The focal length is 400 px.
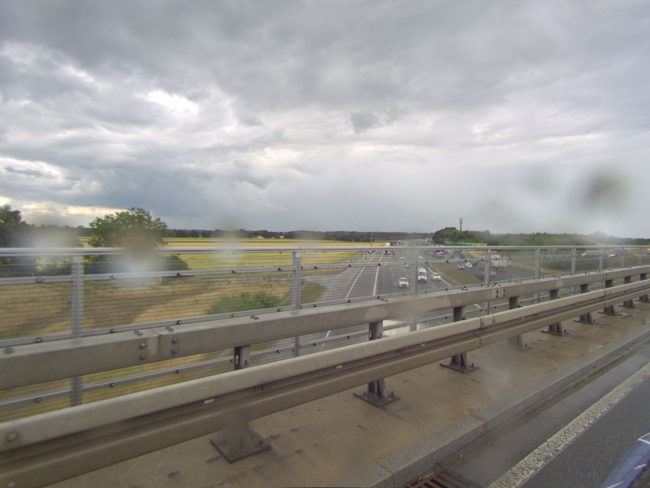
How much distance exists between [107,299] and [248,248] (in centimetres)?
6062

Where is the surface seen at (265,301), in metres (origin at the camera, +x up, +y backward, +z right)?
(-6.26, -45.78, -6.76)

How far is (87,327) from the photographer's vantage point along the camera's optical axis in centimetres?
3948

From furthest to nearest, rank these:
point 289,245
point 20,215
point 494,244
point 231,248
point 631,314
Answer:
point 20,215
point 631,314
point 494,244
point 289,245
point 231,248

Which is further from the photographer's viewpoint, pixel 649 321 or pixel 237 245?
pixel 649 321

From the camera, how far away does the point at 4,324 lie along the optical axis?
139ft

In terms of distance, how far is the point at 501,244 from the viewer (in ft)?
22.7

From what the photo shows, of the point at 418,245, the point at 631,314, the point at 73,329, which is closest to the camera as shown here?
the point at 418,245

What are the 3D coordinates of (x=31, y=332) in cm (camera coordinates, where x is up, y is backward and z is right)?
(-715, -3432, -2486)

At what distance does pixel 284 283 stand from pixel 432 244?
69.6 m

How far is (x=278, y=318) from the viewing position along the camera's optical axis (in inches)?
1608

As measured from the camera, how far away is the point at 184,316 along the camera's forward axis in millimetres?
41893

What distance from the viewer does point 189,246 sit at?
11.3 feet

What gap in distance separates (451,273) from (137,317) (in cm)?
4510

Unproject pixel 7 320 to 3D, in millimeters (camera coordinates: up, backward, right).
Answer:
(-7874, -43542, -33994)

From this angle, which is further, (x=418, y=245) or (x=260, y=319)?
(x=260, y=319)

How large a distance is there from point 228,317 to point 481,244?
34329 mm

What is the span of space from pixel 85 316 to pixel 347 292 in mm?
34593

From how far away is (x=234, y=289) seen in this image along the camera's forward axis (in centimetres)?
6835

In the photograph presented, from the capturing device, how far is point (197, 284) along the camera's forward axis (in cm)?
7264

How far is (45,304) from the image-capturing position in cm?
5010

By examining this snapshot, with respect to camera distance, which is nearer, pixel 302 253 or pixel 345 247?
pixel 302 253

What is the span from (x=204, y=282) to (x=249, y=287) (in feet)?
28.3
